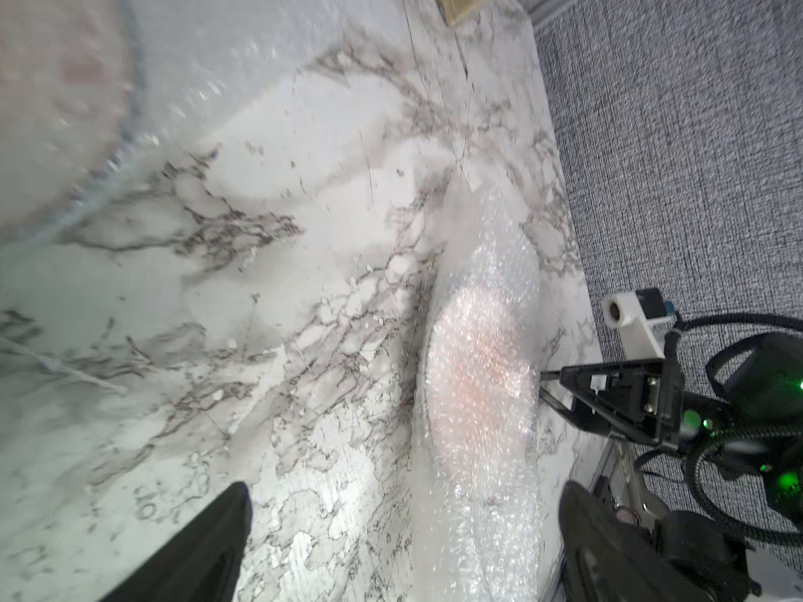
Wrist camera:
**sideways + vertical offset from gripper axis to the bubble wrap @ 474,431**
6.5cm to the right, 12.8cm down

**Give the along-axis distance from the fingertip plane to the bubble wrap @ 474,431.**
14.4cm

